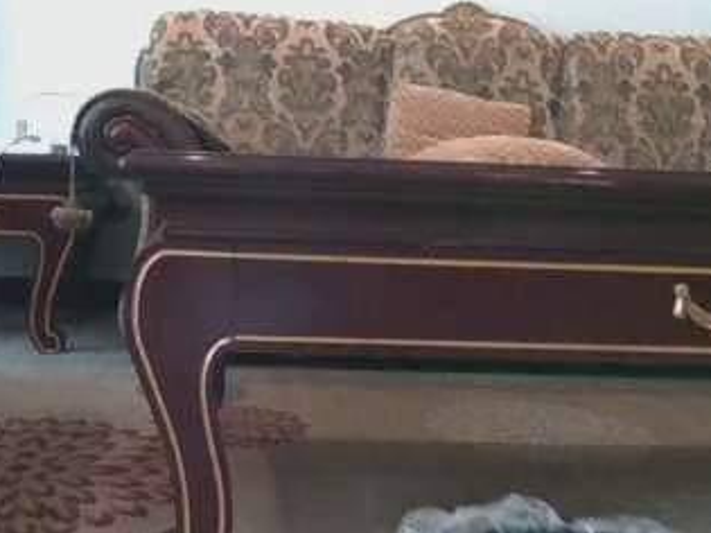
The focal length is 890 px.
1. Could you work out the distance between the surface at [136, 120] and the surface at [709, 461]? A rough figure will do.
Close to 1.4m.
2. Which is nearer in depth, the surface at [136, 120] or the surface at [468, 116]?
The surface at [136, 120] is closest.
3. Which one is more in the foreground, the surface at [709, 461] or the surface at [542, 382]?
The nearer one is the surface at [709, 461].
4. How far from the camera would you say the surface at [174, 21] is? A rough figure will do.
That's 2.8m.
5. camera to the surface at [626, 236] distance pls
A rough figure will do.
Looks like 1.0m.
6. How far away does the surface at [195, 504] sit from the point where this was shot? A rough figure will do.
The surface at [195, 504] sits about 1.0m away.
7. Estimate the real-world distance between the surface at [468, 116] and the surface at [195, 504]. A rough figure will do.
Just about 2.0m.
